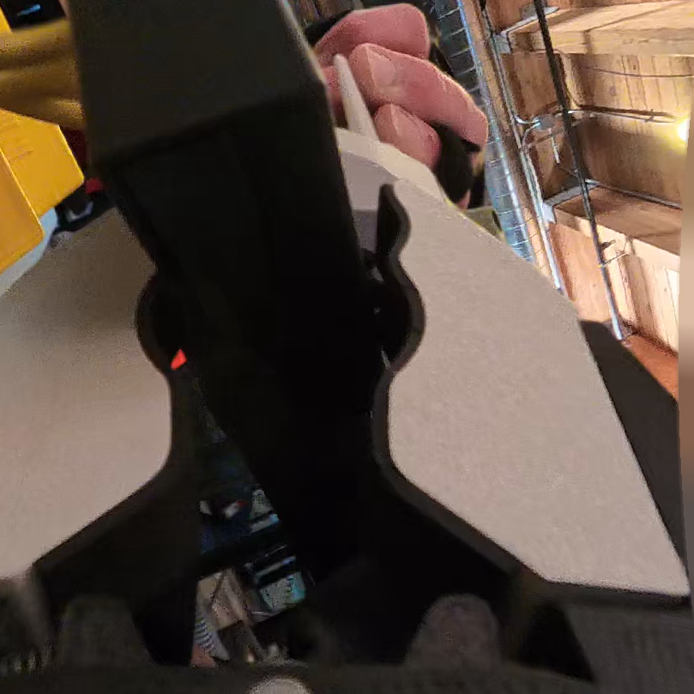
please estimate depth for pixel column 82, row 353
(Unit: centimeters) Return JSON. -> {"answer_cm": 8.4}
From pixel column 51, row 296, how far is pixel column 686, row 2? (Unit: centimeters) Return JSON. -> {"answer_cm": 405.6}
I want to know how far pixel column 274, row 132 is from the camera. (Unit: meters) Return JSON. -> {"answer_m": 0.075}
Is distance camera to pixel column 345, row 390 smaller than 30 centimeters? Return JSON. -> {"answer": true}
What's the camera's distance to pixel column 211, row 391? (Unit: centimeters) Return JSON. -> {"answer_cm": 11.2}
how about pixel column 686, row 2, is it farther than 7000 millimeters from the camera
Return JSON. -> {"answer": false}
